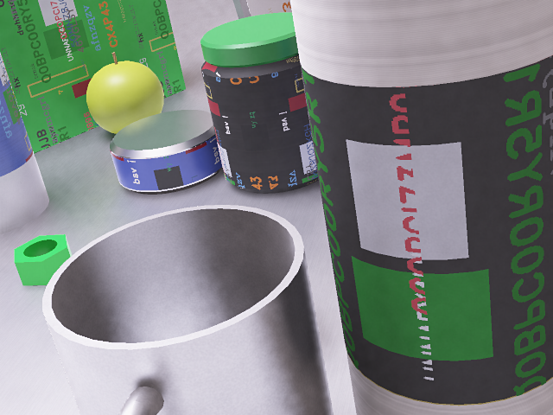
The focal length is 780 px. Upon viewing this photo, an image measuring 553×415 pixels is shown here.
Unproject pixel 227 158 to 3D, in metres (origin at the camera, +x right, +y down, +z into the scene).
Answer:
(-0.033, -0.033, 0.535)

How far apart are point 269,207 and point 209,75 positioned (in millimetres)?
95

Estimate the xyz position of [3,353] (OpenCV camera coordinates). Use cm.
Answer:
(-14.5, 7.7, 41.6)

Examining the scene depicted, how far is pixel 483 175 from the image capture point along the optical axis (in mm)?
227

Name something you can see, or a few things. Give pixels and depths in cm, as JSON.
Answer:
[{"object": "nut", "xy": [43, 264], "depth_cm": 46.6}, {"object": "jar", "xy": [259, 104], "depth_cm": 49.9}, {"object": "can", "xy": [167, 152], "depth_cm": 54.7}]

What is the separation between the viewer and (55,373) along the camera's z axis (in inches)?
15.42

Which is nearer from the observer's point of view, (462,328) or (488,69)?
(488,69)

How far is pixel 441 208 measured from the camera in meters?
0.233

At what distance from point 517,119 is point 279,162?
0.992 ft

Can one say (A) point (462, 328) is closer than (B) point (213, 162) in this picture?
Yes

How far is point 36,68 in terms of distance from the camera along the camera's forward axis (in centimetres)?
67.1

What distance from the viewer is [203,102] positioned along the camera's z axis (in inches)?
28.98

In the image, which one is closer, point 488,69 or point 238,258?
point 488,69

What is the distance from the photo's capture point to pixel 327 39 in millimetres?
227

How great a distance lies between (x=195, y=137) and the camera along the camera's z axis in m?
0.556

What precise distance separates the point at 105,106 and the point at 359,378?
1.401 ft

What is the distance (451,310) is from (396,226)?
3.4cm

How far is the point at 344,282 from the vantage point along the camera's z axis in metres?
0.275
